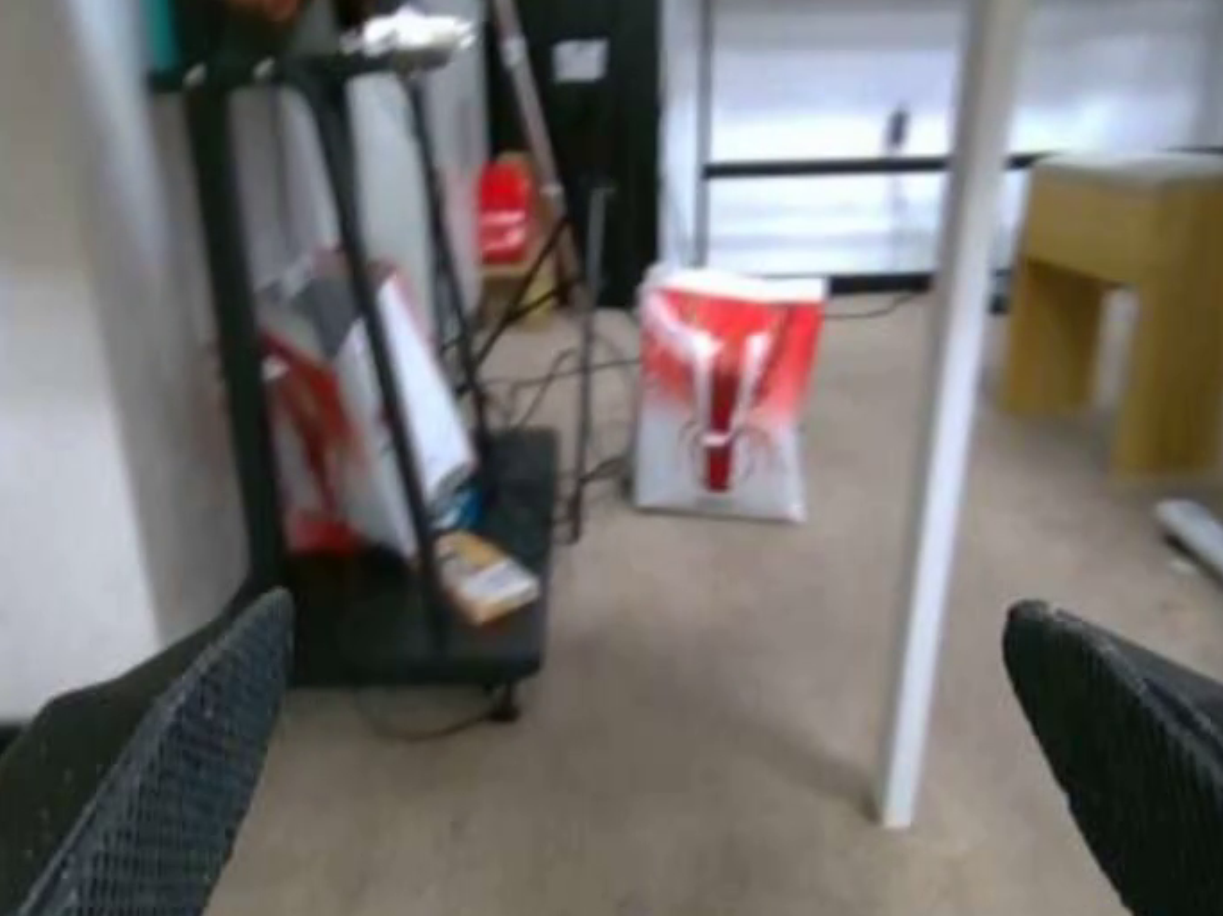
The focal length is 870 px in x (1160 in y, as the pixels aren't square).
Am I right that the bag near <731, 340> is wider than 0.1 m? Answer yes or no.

yes

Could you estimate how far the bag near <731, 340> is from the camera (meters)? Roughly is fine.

1.4

